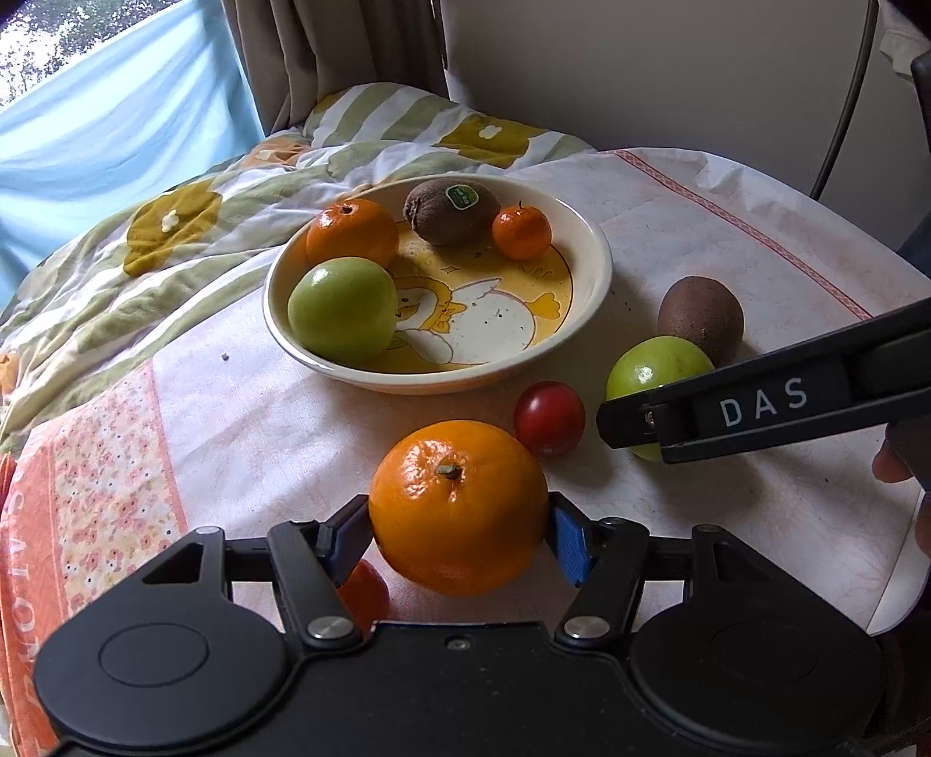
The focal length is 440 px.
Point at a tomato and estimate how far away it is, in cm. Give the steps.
Pixel: (551, 411)
Opposite edges: (549, 381), (549, 455)
Size in pixels = 455 − 381 = 74 px
Actual size ≈ 3.1 cm
Distance from the camera = focal length × actual size ÷ size in pixels = 440 × 3.1 ÷ 74 = 18.4 cm
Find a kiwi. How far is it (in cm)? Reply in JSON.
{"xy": [447, 211], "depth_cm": 24.6}
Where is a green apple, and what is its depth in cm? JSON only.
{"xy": [344, 306], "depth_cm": 18.9}
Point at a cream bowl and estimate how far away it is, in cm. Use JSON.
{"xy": [580, 243], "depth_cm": 24.1}
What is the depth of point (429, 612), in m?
0.153
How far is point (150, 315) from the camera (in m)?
0.571
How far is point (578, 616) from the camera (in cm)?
6.5
